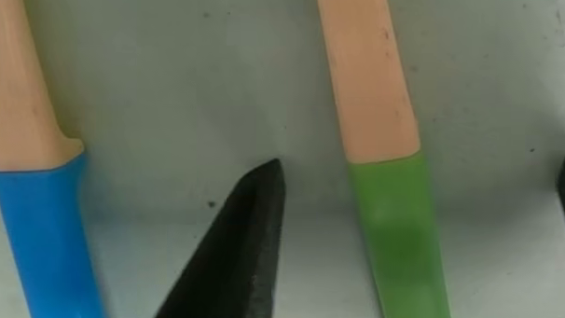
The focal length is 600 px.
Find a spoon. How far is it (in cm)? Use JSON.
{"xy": [44, 267], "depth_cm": 11.4}
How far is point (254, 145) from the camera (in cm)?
11.7
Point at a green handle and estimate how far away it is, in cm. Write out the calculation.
Pixel: (404, 286)
Opposite edges: (378, 301), (446, 288)
Apparent size = sqrt((446 - 378)^2 + (301 - 288)^2) = 69 px
Physical size: about 1.4 cm
Depth = focal length * physical size / apparent size = 600 * 1.4 / 69 = 12.2 cm
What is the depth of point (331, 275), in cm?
13.0
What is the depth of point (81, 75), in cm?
11.1
